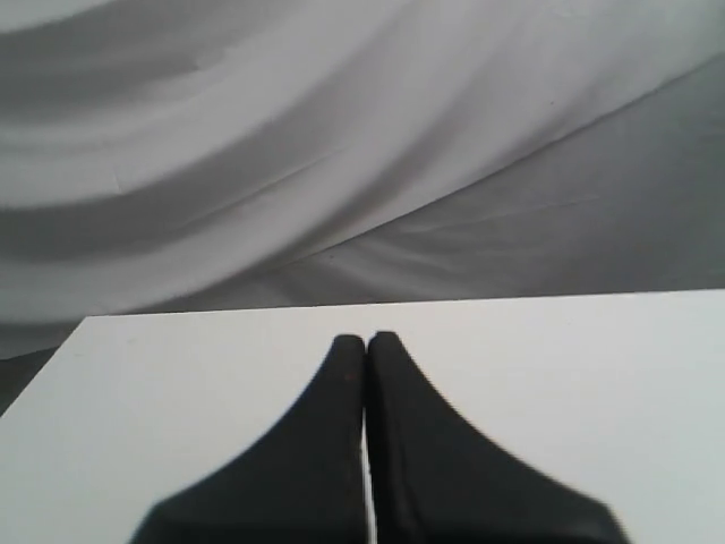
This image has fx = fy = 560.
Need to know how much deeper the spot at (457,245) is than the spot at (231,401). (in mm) 634
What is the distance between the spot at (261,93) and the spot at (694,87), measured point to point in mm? 814
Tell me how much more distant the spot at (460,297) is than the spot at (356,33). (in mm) 318
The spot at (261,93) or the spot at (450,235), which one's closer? spot at (261,93)
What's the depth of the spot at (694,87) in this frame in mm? 1058
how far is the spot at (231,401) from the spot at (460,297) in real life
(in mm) 789
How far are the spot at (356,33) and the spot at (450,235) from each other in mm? 477
